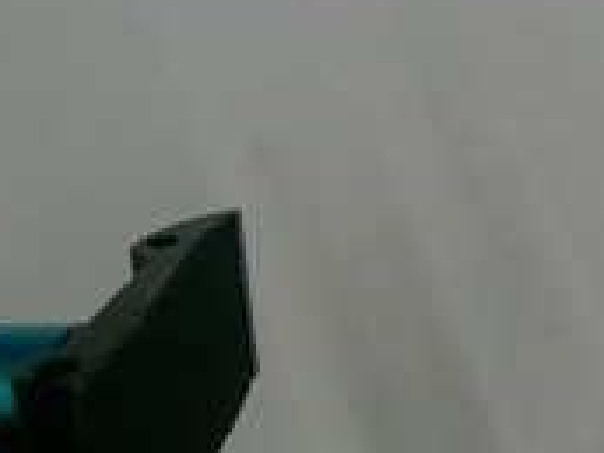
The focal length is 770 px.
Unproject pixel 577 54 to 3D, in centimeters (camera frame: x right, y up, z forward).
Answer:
(7.3, 4.6, 19.3)

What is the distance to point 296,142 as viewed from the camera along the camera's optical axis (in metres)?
0.196

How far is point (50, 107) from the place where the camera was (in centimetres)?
20.4

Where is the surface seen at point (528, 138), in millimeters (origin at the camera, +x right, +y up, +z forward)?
(58, 23, 190)

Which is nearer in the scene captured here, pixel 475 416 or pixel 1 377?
pixel 1 377

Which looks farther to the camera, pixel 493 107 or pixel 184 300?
pixel 493 107

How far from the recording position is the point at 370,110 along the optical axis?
0.641 feet

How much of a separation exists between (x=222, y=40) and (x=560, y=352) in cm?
11.6

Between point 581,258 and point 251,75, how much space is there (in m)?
0.096

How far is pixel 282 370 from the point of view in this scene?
18.7 cm

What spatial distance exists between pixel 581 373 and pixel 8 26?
0.546 feet

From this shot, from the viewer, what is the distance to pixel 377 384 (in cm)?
18.4

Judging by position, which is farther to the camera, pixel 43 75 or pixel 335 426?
pixel 43 75

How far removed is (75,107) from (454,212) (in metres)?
0.097

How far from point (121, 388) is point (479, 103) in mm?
142

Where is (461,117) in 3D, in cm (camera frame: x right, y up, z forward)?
(4.1, 2.8, 19.3)

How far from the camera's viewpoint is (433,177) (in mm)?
191

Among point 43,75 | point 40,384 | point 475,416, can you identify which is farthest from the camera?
point 43,75

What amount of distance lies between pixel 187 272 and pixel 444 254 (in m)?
0.110

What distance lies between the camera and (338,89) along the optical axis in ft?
0.647

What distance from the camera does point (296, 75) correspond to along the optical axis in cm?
19.9

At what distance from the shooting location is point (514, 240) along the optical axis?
0.186 m

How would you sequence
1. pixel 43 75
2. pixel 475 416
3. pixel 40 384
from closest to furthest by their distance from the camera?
pixel 40 384, pixel 475 416, pixel 43 75
